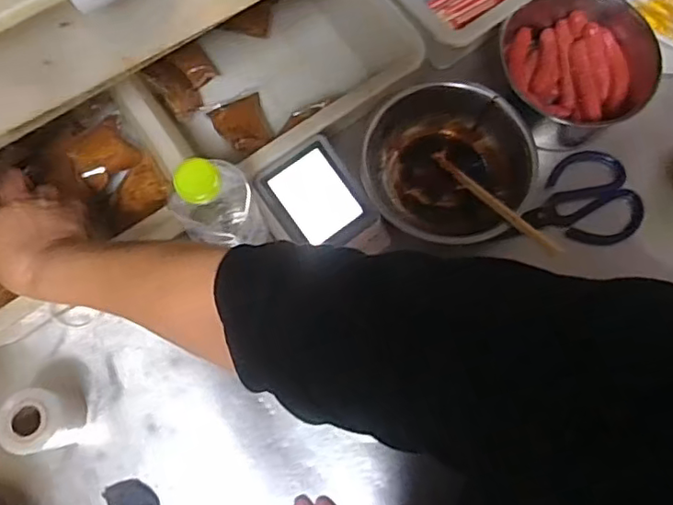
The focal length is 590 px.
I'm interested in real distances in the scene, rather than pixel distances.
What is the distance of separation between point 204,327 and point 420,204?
359mm

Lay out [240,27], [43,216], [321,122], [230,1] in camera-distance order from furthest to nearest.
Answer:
[240,27]
[321,122]
[43,216]
[230,1]

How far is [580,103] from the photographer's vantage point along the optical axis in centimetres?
64.1

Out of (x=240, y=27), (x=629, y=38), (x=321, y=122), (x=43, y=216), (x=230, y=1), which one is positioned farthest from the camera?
(x=240, y=27)

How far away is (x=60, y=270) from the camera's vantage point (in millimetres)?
442

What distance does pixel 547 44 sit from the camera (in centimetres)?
66.9

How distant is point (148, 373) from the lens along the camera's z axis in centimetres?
61.4

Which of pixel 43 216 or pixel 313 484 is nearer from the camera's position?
pixel 43 216

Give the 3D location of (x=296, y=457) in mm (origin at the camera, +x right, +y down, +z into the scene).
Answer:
(-37, 196, 591)

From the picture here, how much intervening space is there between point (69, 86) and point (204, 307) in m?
0.158

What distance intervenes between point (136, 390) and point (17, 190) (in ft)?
0.738

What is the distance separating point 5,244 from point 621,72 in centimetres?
64.0

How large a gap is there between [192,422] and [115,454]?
0.078 meters

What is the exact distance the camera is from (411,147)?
672mm

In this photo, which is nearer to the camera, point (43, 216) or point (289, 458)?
point (43, 216)

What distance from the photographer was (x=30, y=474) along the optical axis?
2.022 ft

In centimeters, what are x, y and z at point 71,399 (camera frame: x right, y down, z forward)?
(-26.7, 14.6, 62.4)

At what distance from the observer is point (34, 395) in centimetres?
55.3

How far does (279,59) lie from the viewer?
0.700m

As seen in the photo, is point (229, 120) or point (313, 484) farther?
point (229, 120)

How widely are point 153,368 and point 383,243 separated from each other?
0.266 m

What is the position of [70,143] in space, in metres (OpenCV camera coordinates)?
(-0.277, -0.116, 0.619)

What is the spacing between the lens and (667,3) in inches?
27.44
